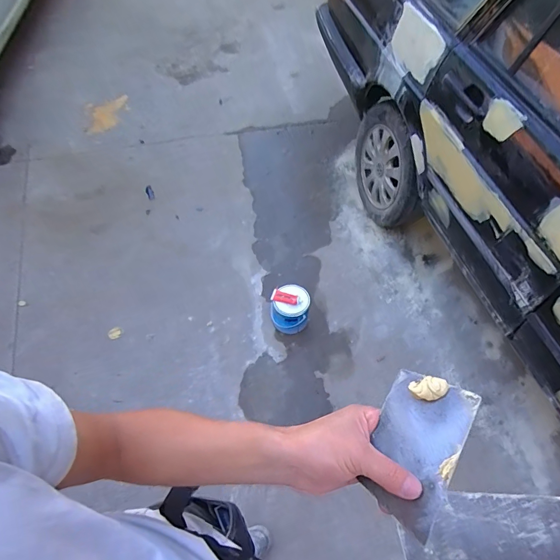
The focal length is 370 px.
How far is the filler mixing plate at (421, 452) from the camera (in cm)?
31.5
